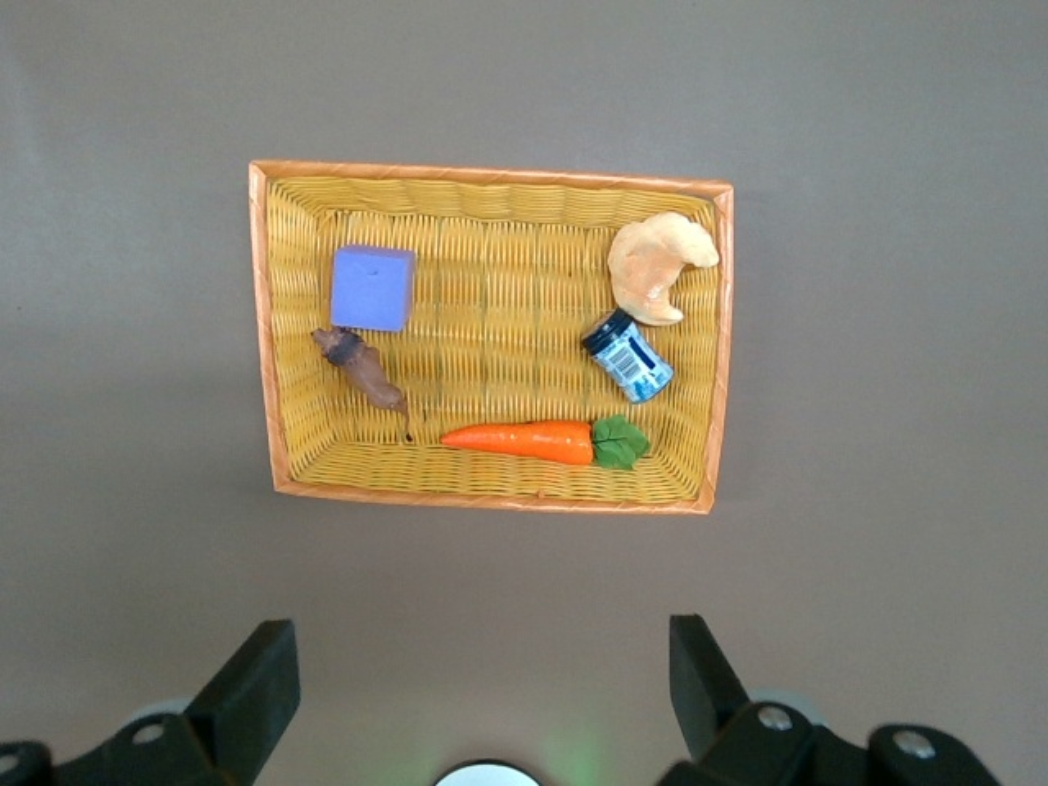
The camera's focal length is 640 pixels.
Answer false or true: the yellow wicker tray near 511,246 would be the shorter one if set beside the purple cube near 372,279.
false
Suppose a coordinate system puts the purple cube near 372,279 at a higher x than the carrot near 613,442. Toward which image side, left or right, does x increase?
left
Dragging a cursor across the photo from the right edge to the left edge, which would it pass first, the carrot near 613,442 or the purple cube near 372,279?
the carrot
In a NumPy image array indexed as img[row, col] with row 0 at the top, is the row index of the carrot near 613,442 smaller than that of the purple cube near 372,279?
no
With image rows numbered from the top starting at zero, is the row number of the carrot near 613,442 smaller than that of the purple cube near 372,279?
no
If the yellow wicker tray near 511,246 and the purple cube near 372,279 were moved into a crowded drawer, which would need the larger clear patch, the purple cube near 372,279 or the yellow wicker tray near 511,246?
the yellow wicker tray
